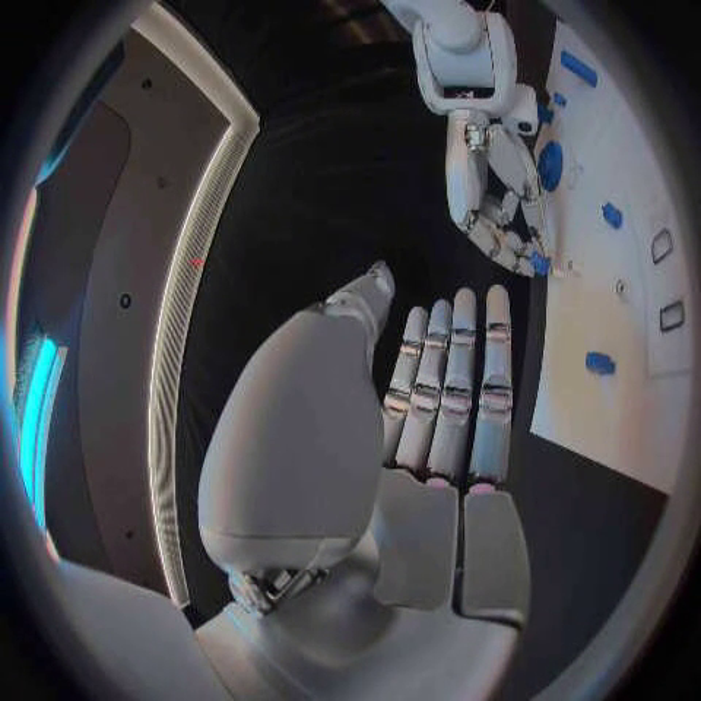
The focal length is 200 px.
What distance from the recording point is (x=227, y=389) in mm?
698
